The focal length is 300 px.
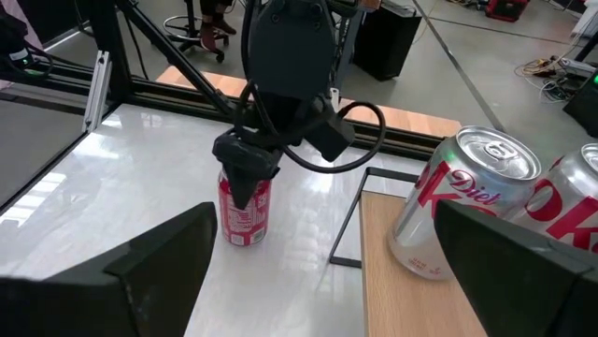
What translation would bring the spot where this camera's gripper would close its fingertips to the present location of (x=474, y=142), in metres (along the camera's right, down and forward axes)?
(0.109, -0.035, 0.090)

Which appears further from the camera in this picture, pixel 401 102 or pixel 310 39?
pixel 401 102

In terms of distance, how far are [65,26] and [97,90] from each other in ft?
7.453

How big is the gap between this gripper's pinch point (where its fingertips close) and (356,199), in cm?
23.2

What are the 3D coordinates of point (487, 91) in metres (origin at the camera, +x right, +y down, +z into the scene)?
(1.922, -0.764, 2.984)

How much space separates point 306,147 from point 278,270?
27.1 cm

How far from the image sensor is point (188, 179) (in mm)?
504

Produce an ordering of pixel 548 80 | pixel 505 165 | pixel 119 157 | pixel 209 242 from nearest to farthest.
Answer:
pixel 209 242 < pixel 505 165 < pixel 119 157 < pixel 548 80

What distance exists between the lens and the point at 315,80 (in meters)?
0.219

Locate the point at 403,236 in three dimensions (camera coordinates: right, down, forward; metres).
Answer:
(0.089, 0.056, 0.248)

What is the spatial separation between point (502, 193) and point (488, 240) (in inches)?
4.94

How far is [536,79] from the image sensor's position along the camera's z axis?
3426 millimetres

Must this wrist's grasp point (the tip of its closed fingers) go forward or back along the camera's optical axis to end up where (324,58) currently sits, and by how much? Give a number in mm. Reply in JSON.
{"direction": "forward", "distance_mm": 102}

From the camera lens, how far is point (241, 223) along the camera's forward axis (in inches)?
14.92

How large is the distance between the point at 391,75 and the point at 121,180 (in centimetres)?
286.4

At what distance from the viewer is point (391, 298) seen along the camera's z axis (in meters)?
0.245

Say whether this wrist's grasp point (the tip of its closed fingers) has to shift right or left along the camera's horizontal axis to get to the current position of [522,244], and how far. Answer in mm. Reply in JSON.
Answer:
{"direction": "right", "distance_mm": 43}

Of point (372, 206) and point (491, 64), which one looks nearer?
point (372, 206)

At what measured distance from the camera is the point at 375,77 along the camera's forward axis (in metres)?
2.893

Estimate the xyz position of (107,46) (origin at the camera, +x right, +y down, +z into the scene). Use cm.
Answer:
(-34.2, -22.1, 54.4)

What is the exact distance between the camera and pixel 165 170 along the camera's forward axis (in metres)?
0.511

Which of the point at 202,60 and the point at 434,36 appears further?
the point at 434,36

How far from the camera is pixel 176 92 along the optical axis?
2.145 ft

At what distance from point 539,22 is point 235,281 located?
20.906ft

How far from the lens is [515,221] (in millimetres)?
252

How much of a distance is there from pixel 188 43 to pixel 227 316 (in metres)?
2.554

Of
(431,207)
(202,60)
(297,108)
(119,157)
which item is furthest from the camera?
(202,60)
